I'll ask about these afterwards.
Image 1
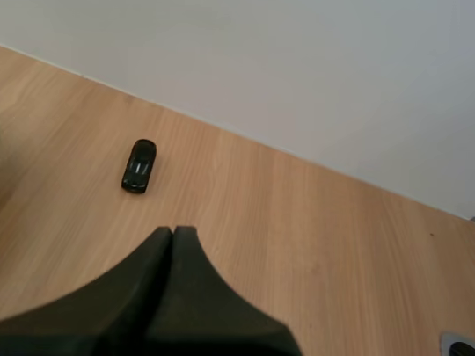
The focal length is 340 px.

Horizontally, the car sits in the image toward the left.
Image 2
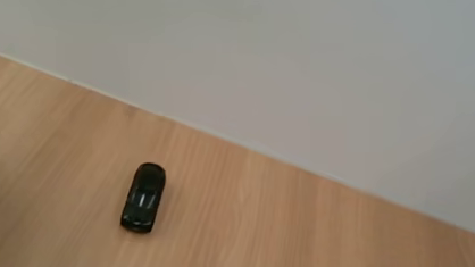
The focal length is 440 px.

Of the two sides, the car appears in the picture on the left.
